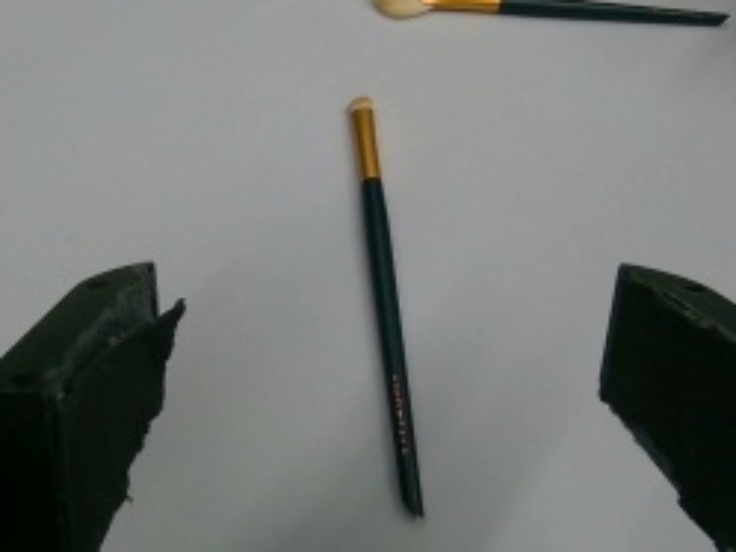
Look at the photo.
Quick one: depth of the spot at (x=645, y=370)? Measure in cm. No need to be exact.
Approx. 9 cm.
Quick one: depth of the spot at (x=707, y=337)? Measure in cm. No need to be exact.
Approx. 8 cm.
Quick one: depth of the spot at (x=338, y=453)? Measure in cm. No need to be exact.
Approx. 18 cm.
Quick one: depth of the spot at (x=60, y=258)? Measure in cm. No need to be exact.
Approx. 20 cm.
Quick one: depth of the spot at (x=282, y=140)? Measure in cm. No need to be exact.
Approx. 24 cm.
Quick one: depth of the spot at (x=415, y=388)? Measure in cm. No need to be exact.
Approx. 19 cm.
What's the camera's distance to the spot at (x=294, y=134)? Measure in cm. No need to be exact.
Approx. 24 cm.
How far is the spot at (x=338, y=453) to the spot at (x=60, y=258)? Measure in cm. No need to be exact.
Approx. 11 cm.
